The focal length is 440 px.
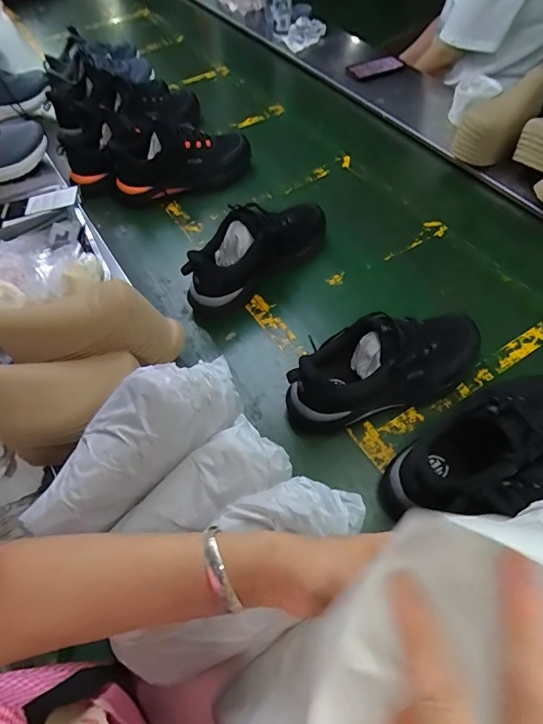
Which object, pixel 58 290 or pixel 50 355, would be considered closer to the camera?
pixel 50 355

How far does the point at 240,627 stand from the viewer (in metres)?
0.403

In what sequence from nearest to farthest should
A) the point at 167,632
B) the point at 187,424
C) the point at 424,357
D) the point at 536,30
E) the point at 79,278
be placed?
1. the point at 167,632
2. the point at 187,424
3. the point at 424,357
4. the point at 79,278
5. the point at 536,30

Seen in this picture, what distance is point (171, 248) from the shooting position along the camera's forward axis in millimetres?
964

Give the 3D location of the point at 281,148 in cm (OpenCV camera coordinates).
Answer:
(2.9, -59.8, 122.3)

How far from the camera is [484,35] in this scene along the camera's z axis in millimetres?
1095

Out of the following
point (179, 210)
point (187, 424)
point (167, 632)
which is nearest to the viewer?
point (167, 632)

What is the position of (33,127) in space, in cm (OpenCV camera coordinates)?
(-59.2, -58.4, 108.3)

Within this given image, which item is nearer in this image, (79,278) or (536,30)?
(79,278)

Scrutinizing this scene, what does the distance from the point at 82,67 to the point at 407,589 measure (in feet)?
4.763

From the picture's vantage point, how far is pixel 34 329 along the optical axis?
1.869ft

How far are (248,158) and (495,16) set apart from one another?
0.719 m

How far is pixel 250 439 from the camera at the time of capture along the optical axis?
520 millimetres

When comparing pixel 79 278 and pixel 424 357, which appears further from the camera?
pixel 79 278

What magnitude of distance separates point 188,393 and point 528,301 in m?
0.638

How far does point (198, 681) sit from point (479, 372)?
58.7 centimetres

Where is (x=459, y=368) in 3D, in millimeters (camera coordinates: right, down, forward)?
(286, 10, 663)

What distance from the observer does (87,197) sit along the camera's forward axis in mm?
993

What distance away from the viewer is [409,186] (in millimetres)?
1030

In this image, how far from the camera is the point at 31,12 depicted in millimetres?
2077

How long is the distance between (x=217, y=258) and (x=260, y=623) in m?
0.580

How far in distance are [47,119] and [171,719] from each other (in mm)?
1491

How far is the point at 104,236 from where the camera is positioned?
3.177 feet
